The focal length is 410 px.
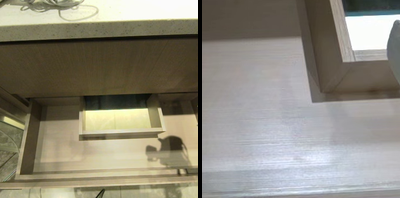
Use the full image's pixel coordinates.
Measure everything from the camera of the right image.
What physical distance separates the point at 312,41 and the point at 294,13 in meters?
0.068

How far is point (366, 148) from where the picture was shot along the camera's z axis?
700mm

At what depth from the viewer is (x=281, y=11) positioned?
0.757 m

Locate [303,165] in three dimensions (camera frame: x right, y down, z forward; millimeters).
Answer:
(0, 102, 667)

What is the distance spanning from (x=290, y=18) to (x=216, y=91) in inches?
7.83

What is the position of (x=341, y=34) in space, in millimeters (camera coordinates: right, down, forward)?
(56, -94, 620)

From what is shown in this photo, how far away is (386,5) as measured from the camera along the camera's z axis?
867mm

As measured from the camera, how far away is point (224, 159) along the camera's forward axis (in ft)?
2.103

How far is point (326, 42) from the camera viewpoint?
66.9 cm

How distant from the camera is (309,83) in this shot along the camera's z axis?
2.356 feet

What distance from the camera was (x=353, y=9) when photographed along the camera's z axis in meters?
0.848

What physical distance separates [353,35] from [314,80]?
0.515ft

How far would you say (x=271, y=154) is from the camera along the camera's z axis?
0.662m

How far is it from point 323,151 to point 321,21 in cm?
20.7

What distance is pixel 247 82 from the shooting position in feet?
2.280

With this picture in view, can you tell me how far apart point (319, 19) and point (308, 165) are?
23.3 centimetres

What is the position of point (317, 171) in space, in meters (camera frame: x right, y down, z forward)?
(0.022, 0.109, 0.669)
